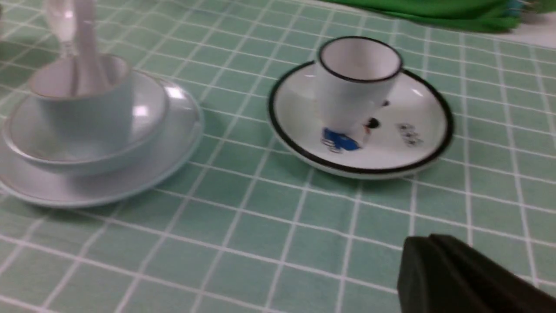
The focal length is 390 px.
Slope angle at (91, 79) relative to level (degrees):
53 degrees
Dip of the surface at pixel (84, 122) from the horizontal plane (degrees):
89 degrees
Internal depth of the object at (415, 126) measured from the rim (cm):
2 cm
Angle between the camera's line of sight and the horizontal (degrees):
46 degrees
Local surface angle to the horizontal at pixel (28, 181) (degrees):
10 degrees
